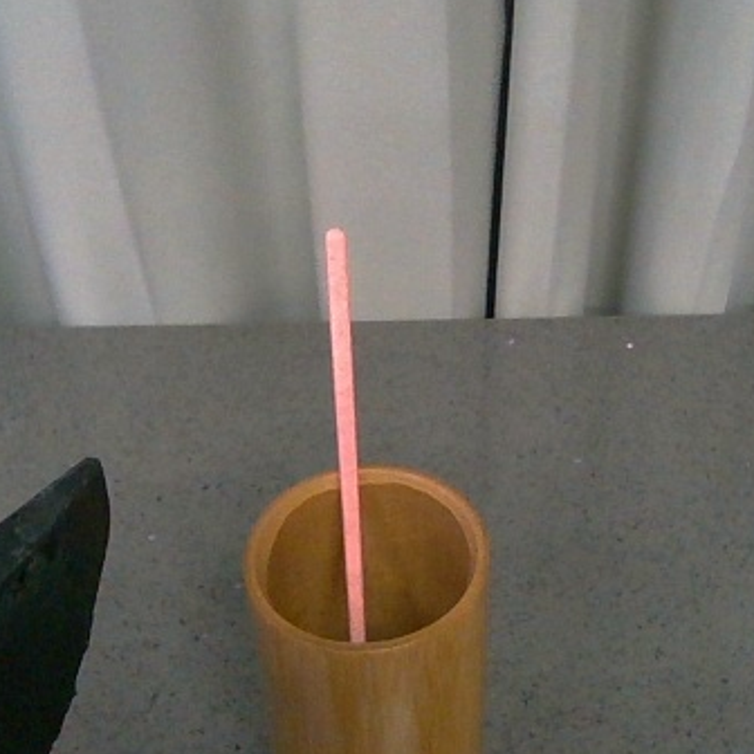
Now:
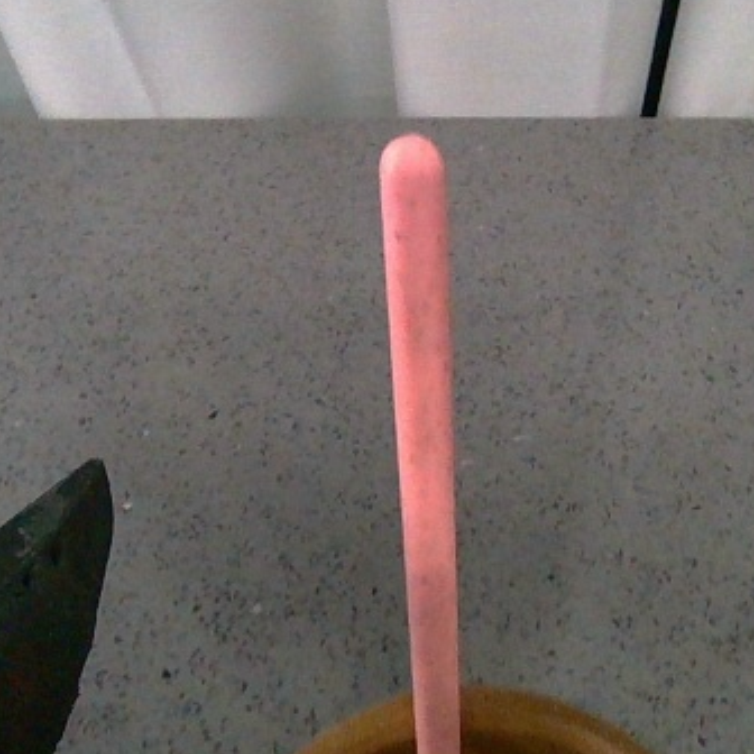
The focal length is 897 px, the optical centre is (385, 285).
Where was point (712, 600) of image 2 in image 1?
[515, 564]
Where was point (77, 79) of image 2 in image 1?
[103, 298]
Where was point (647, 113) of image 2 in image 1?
[485, 317]
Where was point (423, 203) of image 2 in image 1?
[338, 252]
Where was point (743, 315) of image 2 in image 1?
[539, 423]
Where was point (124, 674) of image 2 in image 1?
[157, 621]
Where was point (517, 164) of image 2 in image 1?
[400, 346]
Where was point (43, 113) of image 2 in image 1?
[75, 322]
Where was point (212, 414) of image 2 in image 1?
[205, 487]
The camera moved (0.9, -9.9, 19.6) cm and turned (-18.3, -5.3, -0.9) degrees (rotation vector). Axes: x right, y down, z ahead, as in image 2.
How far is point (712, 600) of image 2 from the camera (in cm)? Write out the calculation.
Match in image 1: (515, 564)
Lens distortion: small
With the camera's turn undone = (515, 564) rotated by (18.3, 5.3, 0.9) degrees = (592, 274)
Disparity in y = 274 − 600 = -326 px
Pixels from centre = 274 − 285 = -11 px
Depth = (focal length × move down − pixels from centre × move ahead) / disparity = (897 × (-9.9) − (-11) × 19.6) / (-326) = (-8880.3 − (-215.6)) / (-326) = -8664.7 / (-326) = 26.6 cm
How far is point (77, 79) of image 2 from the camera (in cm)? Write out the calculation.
Match in image 1: (103, 298)
Lens distortion: small
With the camera's turn undone = (103, 298) rotated by (18.3, 5.3, 0.9) degrees = (183, 2)
Disparity in x = 183 − 77 = 106 px
Pixels from centre = 183 − 385 = -202 px
Depth = (focal length × move right − pixels from centre × move ahead) / disparity = (897 × 0.9 − (-202) × 19.6) / 106 = (807.3 − (-3959.2)) / 106 = 4766.5 / 106 = 45.0 cm
